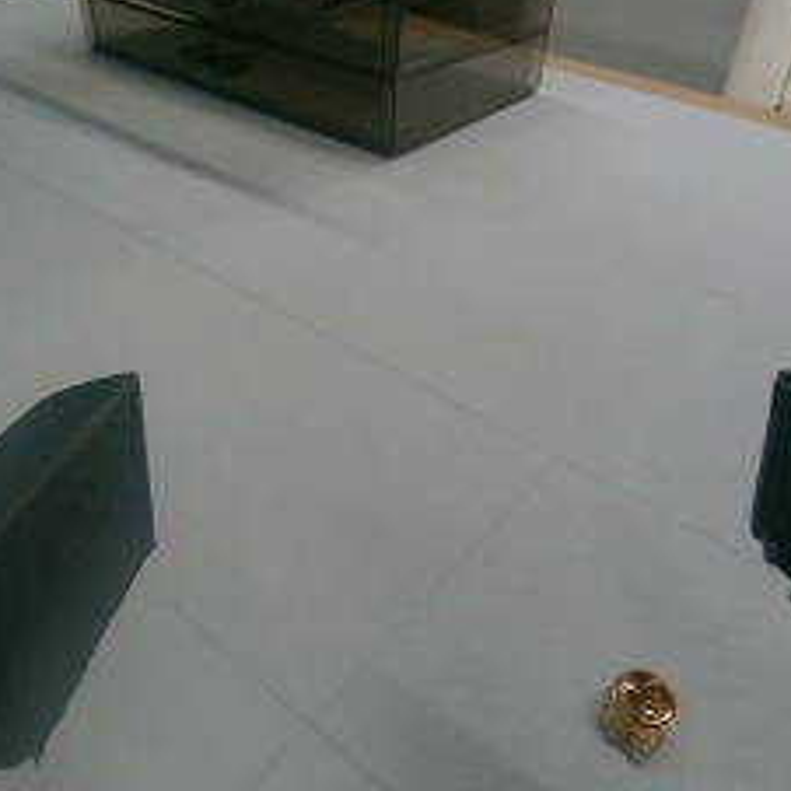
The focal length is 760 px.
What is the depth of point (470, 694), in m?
0.15
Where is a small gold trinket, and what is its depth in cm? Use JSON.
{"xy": [638, 705], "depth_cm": 13.6}
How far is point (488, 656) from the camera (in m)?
0.15
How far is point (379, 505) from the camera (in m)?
0.18
